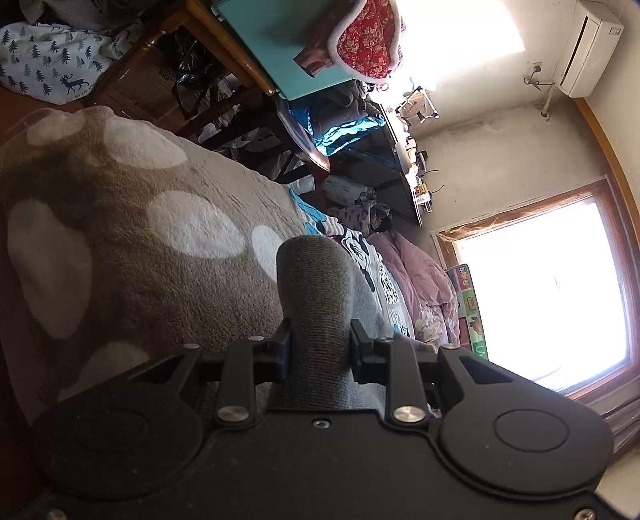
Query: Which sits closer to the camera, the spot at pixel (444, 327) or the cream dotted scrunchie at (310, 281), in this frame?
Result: I don't see the cream dotted scrunchie anywhere in the frame.
